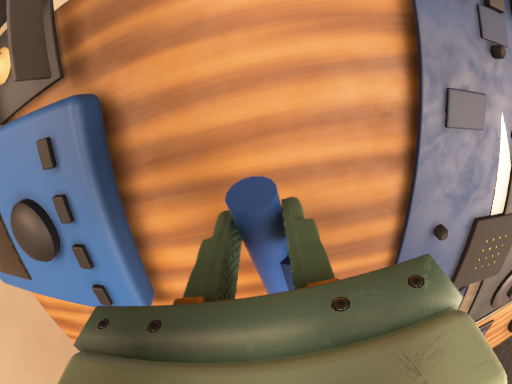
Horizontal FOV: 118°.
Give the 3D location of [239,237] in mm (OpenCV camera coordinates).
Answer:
(-10, 27, 147)

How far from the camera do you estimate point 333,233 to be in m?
0.26

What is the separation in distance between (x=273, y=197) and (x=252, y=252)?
0.138 ft

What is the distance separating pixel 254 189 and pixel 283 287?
8.6cm

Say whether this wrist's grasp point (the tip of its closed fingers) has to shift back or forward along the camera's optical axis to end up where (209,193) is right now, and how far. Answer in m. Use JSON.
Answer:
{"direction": "forward", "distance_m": 0.088}

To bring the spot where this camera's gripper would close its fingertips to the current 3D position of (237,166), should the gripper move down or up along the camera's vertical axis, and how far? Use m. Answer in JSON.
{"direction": "up", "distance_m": 0.040}

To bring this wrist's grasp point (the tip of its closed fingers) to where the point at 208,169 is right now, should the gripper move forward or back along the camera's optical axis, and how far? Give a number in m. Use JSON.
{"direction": "forward", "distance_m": 0.079}

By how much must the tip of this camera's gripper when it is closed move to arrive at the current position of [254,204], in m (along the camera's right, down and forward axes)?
(-0.004, -0.010, -0.030)

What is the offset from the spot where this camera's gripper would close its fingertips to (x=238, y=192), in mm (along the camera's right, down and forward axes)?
(-12, -16, -20)

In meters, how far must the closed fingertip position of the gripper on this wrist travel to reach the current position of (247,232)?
0.02

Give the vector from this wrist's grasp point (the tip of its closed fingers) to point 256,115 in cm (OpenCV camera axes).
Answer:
(-0.3, -8.3, 5.9)

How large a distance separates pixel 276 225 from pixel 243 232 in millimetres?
18

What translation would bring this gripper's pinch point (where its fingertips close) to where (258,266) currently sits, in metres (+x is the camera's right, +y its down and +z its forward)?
(-0.001, 0.032, 0.005)

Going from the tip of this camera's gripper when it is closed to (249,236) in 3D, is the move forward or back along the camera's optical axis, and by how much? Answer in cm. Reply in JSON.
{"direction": "back", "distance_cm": 1.9}

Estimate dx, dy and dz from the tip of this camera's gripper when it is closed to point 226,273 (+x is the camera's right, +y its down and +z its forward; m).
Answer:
(-0.016, 0.019, -0.049)

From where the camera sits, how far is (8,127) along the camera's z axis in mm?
168

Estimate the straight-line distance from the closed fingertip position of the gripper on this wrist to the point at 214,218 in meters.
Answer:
0.11

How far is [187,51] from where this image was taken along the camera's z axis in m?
0.19

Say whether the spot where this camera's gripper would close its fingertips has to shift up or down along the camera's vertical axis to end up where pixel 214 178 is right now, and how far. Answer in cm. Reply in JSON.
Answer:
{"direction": "up", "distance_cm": 2.9}

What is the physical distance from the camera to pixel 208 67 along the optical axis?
0.638 ft
